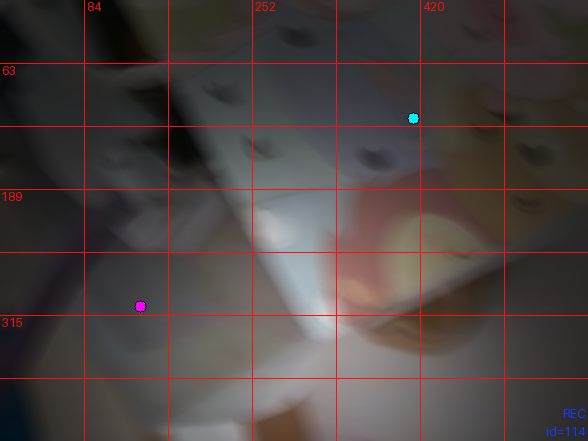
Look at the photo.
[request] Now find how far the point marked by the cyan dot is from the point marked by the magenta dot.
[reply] They're about 12.2 centimeters apart.
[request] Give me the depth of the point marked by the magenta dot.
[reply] Roughly 26.6 centimeters.
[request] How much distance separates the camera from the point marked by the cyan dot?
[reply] Roughly 18.9 centimeters from the viewpoint.
